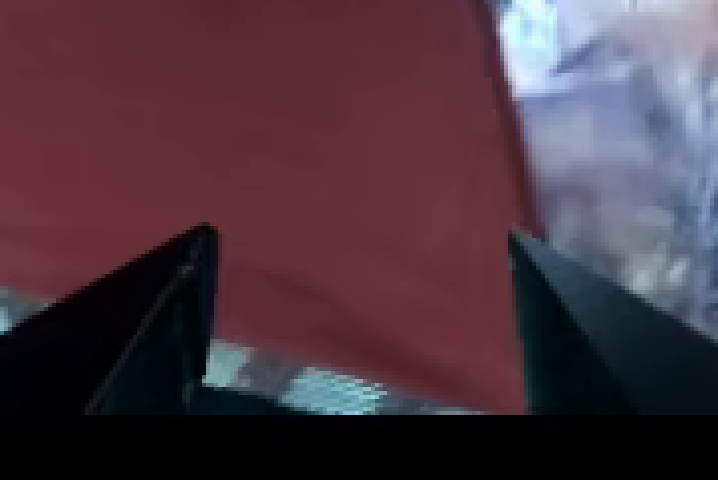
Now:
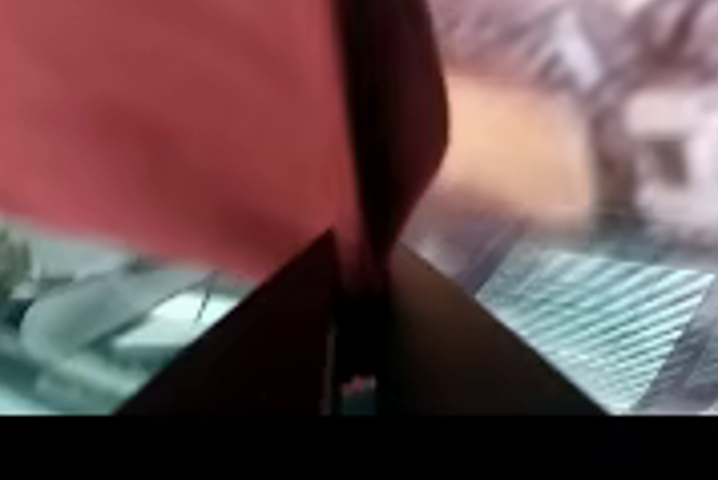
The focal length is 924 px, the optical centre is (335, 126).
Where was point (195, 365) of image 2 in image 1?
on the gripper
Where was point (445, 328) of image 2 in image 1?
on the gripper
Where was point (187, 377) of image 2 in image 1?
on the gripper
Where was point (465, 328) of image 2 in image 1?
on the gripper
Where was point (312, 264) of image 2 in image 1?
on the gripper
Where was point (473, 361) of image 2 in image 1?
on the gripper
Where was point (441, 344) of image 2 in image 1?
on the gripper
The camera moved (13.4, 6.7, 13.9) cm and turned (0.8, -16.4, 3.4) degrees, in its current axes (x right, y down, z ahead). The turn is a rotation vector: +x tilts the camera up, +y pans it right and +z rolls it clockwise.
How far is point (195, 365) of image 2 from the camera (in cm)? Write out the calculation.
Match in image 1: it moves with the camera, so can't triangulate
Estimated depth ≈ 11.0 cm
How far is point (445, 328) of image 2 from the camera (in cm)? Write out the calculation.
Match in image 1: it moves with the camera, so can't triangulate
Estimated depth ≈ 12.1 cm
